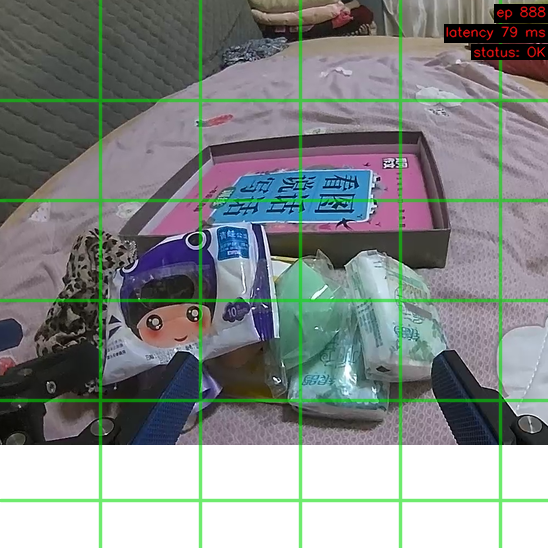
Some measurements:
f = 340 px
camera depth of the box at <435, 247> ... 231 millimetres
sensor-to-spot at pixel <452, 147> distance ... 398 millimetres
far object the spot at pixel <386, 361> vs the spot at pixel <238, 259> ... The spot at pixel <238, 259>
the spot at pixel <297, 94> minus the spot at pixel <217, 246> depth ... 485 millimetres
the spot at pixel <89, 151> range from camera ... 724 millimetres
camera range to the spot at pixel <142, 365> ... 158 millimetres
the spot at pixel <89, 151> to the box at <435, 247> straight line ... 774 millimetres
